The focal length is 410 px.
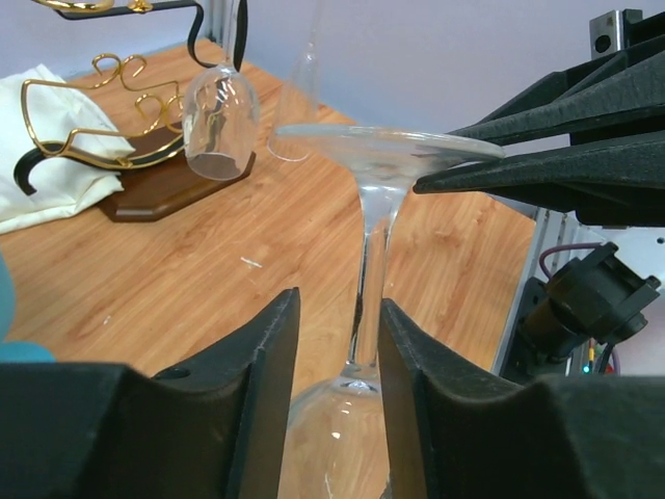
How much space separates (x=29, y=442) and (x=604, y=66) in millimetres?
170

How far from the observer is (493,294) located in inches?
21.12

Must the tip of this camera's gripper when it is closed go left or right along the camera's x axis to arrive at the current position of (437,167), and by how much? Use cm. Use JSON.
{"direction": "right", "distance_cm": 2.9}

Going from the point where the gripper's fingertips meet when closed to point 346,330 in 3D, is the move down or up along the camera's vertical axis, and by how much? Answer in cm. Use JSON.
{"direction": "down", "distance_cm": 6.5}

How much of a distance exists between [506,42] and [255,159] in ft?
1.353

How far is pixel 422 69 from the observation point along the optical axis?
26.75 inches

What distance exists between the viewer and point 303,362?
15.97 inches

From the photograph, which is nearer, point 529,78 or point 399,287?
point 399,287

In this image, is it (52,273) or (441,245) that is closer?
(52,273)

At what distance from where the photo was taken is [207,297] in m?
0.424

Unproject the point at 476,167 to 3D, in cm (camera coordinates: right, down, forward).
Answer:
(4.0, -2.5, 11.6)

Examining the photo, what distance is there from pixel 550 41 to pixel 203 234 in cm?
54.8

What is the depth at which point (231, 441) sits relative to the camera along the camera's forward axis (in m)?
0.063

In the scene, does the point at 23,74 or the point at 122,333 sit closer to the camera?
the point at 122,333

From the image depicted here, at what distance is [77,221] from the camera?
442 millimetres

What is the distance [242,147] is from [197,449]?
0.360 meters

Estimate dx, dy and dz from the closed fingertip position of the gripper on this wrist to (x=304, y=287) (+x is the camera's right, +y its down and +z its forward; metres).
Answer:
(-0.038, 0.021, 0.316)

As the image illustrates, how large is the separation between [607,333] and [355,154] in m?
0.394

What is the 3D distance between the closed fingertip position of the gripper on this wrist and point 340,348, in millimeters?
289

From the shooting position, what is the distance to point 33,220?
16.58 inches

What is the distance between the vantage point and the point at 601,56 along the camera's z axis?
0.490 ft

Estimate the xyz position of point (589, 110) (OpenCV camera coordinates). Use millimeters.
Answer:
(65, -37, 104)

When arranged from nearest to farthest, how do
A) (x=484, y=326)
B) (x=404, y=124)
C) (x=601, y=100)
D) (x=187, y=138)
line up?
(x=601, y=100) → (x=187, y=138) → (x=484, y=326) → (x=404, y=124)

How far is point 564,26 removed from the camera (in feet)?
1.819

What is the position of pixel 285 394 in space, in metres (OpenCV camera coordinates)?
(-0.016, 0.041, 0.118)

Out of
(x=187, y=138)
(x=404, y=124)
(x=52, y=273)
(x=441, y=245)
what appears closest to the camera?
(x=187, y=138)

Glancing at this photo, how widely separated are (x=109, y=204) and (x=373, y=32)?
50.6 centimetres
